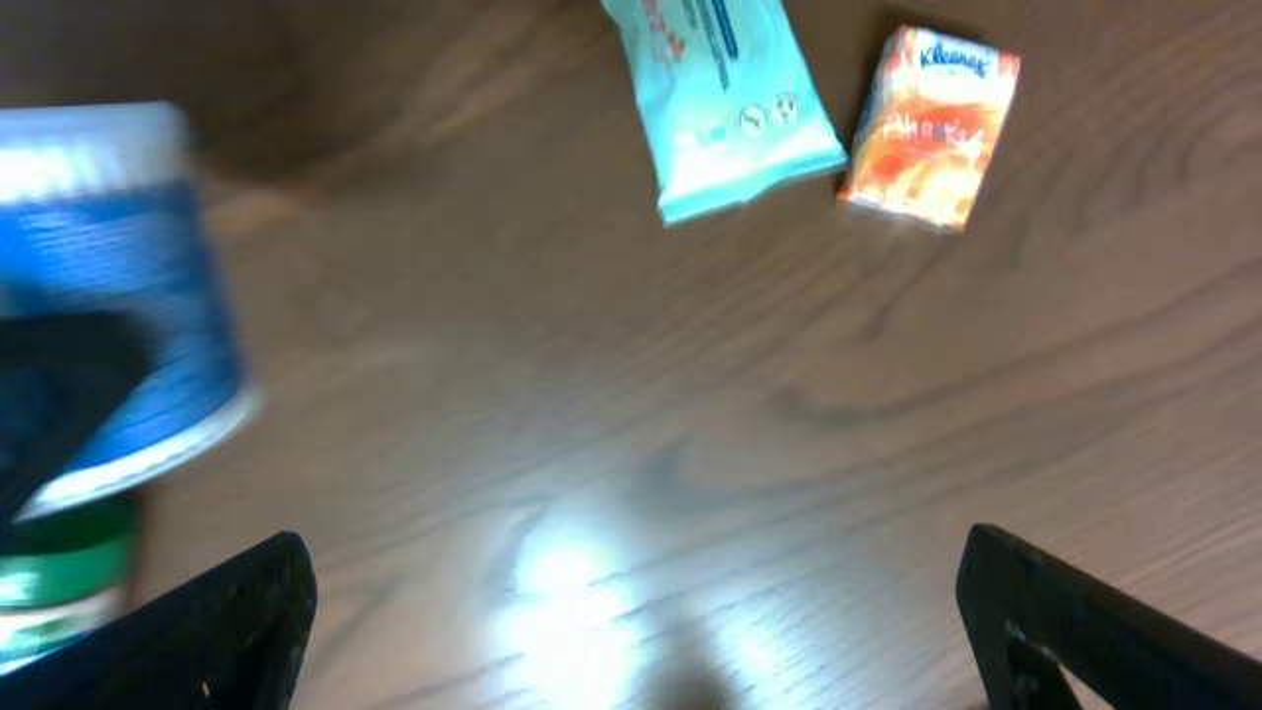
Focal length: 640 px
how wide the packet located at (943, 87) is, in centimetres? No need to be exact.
5 centimetres
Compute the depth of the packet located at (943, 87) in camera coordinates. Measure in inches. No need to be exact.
10 inches
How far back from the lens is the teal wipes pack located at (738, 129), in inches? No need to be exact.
11 inches
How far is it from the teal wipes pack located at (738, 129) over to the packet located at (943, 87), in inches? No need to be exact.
3 inches
